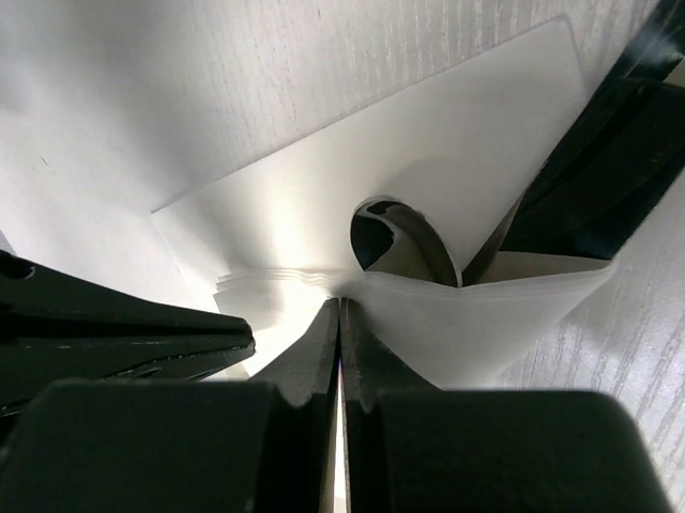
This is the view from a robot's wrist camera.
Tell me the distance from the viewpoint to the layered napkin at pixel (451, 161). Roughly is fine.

Around 12 centimetres

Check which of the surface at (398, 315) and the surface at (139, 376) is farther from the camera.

The surface at (398, 315)

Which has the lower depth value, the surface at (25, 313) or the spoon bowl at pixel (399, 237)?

The surface at (25, 313)

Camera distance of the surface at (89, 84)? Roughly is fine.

Around 21 centimetres

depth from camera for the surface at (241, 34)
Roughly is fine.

Around 14 centimetres

